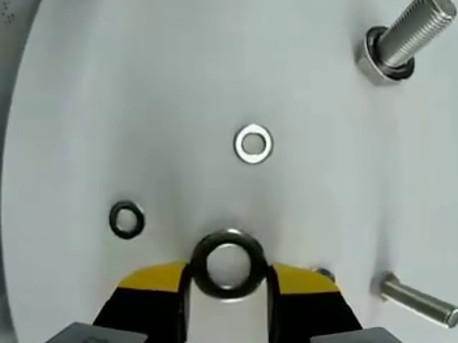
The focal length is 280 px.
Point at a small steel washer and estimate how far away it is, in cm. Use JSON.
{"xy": [252, 158], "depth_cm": 13.2}
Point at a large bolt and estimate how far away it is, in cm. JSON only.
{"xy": [385, 60], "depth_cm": 12.3}
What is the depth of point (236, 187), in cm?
13.0
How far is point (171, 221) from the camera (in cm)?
12.7
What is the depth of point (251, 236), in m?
0.12
